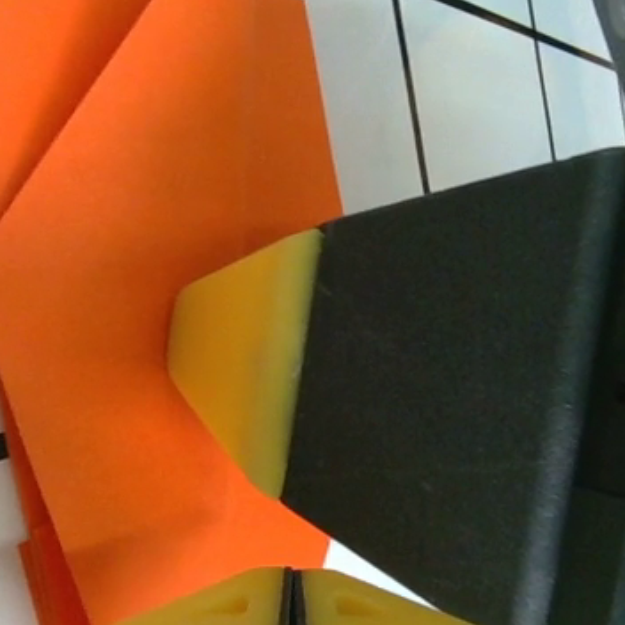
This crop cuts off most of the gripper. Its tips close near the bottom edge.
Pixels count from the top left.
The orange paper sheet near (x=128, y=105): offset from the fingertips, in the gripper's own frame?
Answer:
Measured from the fingertips in gripper coordinates, the orange paper sheet near (x=128, y=105) lies 2.9 cm left, 5.5 cm up and 6.0 cm forward.
